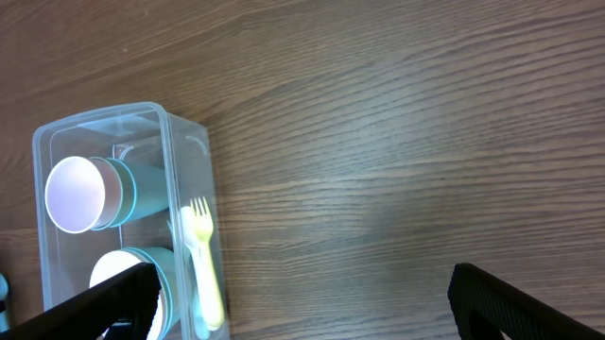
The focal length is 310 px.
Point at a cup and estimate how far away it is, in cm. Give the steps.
Position in the image: (82, 190)
Opposite edges: (44, 195), (121, 195)
Apparent span = 121 - 44 = 77 px
Physical span ≈ 8.0 cm
Distance from the camera = focal length · physical span / apparent span = 310 · 8.0 / 77 = 32.2 cm
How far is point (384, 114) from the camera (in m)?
0.341
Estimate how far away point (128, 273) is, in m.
0.082
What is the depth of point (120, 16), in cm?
44.6
